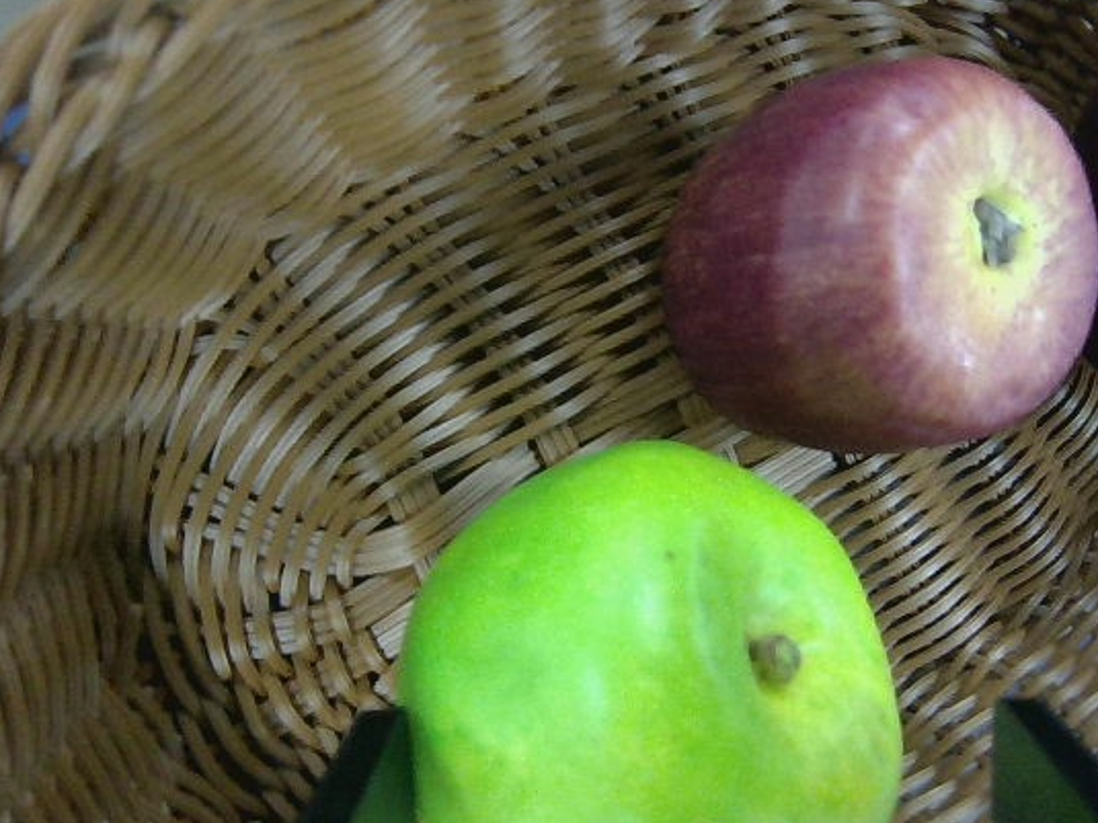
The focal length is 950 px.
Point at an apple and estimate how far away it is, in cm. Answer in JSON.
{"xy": [649, 686], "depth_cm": 12.9}
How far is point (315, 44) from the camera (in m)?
0.15
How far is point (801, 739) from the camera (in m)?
0.13
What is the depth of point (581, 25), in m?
0.19
